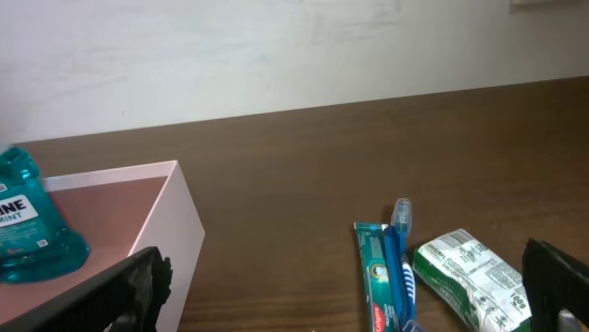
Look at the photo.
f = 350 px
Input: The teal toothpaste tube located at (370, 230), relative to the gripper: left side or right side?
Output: Easy: right.
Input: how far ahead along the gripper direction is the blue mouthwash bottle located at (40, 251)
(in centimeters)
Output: 16.6 cm along the approach axis.
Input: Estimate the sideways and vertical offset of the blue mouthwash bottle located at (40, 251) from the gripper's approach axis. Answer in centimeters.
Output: Move the gripper 26.4 cm left and 15.0 cm down.
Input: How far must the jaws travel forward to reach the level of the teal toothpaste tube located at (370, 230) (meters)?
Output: Roughly 0.191 m ahead of the tips.
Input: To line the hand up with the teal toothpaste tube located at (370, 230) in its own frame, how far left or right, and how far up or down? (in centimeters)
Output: To line the gripper up with the teal toothpaste tube located at (370, 230) in its own frame, it should move 3.6 cm right and 14.5 cm down.
